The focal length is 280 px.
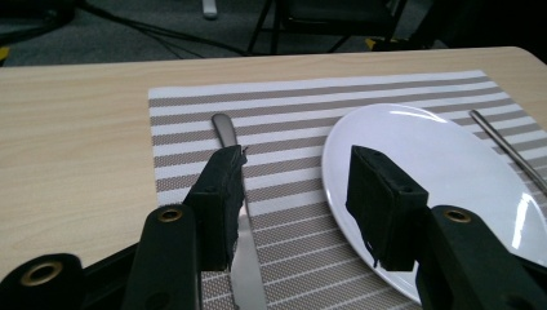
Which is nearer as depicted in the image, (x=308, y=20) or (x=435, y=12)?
(x=308, y=20)

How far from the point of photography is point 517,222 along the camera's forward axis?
9.66 inches

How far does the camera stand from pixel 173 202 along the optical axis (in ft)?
0.701

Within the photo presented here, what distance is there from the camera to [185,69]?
0.992 ft

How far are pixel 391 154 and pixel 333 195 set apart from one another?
0.091m

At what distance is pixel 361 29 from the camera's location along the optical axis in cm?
92.3

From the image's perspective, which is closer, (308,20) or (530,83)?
(530,83)

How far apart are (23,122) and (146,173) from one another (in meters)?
0.116

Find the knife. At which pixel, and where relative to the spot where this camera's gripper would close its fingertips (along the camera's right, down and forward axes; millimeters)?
(225,132), offset (-54, -28, 144)

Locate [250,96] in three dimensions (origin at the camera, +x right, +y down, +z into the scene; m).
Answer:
(-0.024, -0.062, 0.294)

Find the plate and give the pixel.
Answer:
(445, 160)

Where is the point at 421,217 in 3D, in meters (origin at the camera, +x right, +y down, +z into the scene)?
(0.039, 0.017, 0.074)

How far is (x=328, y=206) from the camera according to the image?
0.769ft

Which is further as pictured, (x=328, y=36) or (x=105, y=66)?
(x=328, y=36)

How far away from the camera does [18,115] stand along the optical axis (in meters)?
0.236

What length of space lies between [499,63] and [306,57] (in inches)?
12.39

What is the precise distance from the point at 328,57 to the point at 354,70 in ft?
0.121

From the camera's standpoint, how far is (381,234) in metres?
0.080

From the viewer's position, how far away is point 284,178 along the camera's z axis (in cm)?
24.2
